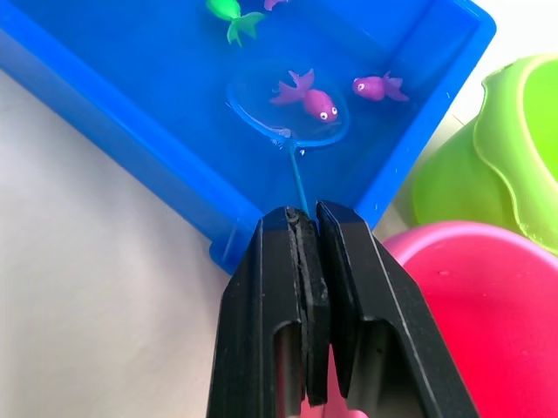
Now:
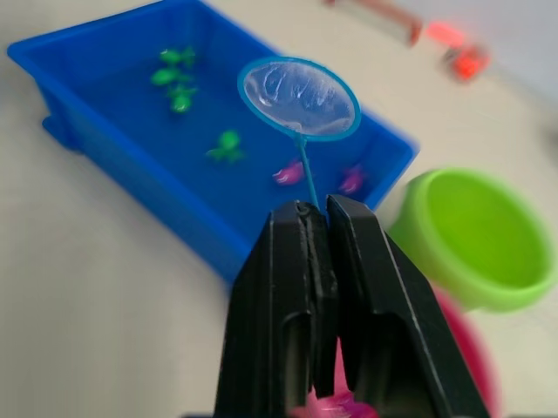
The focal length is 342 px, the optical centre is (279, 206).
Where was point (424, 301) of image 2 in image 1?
on the gripper
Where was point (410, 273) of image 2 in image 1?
on the gripper
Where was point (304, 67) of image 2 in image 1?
out of view
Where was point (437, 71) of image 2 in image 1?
out of view
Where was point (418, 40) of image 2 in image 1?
out of view
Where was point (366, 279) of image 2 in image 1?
on the gripper
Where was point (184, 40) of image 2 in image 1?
out of view
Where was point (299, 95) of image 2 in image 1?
out of view
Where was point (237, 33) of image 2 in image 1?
out of view
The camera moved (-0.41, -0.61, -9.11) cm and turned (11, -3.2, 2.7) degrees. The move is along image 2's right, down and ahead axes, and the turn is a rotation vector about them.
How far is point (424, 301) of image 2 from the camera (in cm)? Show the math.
Match in image 1: it moves with the camera, so can't triangulate
Depth ≈ 6.0 cm
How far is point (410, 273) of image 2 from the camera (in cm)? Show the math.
Match in image 1: it moves with the camera, so can't triangulate
Depth ≈ 6.3 cm
